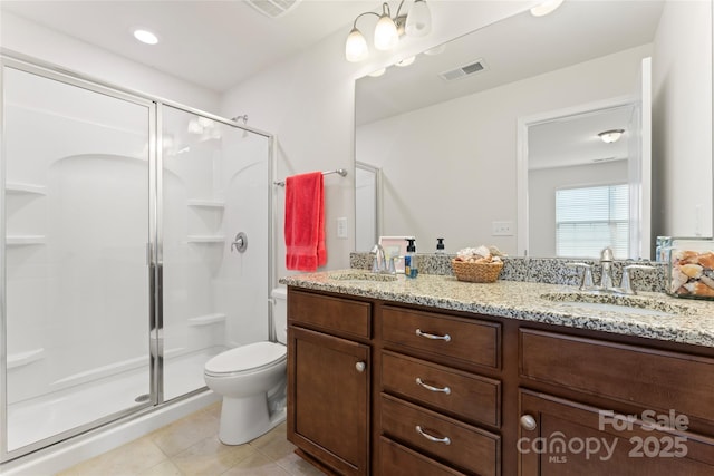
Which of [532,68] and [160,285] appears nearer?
[532,68]

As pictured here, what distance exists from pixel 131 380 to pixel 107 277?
2.40 feet

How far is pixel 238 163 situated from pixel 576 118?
88.0 inches

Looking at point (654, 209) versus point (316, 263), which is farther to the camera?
point (316, 263)

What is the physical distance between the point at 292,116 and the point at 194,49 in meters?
0.82

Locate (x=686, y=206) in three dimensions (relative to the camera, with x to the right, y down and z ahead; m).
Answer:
(1.07, -0.10, 1.02)

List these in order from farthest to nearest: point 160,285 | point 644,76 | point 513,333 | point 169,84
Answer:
point 169,84
point 160,285
point 644,76
point 513,333

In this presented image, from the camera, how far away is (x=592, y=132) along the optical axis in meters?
1.23

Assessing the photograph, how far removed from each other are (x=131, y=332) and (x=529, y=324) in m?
2.56

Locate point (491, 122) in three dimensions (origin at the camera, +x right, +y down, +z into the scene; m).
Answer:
(0.63, -0.54, 1.46)

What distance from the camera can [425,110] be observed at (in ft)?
5.47

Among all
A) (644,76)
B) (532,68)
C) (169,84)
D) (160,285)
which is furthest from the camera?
(169,84)

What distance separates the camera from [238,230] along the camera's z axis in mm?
2574

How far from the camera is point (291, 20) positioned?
1.93 meters

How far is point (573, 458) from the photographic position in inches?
29.9

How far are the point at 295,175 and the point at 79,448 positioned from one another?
187 centimetres

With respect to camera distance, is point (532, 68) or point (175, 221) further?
point (175, 221)

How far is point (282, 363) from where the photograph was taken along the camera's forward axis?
1768 millimetres

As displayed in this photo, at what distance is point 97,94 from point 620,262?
9.17ft

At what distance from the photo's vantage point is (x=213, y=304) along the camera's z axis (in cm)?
254

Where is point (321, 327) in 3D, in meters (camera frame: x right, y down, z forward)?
(-0.15, 0.37, 1.31)

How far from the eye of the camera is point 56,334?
6.66 feet

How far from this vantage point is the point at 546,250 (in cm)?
133
